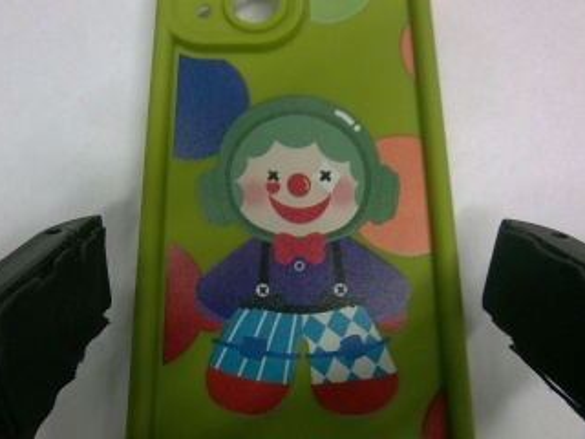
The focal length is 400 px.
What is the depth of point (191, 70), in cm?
10.6
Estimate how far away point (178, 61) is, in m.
0.107
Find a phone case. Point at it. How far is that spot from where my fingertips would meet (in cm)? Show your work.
Where the fingertips would meet: at (293, 246), depth ≈ 11.4 cm
Phone case: at (298, 321), depth ≈ 9.1 cm
Forward = object depth - fingertip depth = 9.1 - 11.4 = -2.3 cm
Right of the fingertips ≈ -0.1 cm
Down from the fingertips ≈ 1.6 cm
Distance = √(forward² + right² + down²) = √((-2.3)² + (-0.1)² + 1.6²) = 2.8 cm
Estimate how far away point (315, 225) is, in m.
0.095
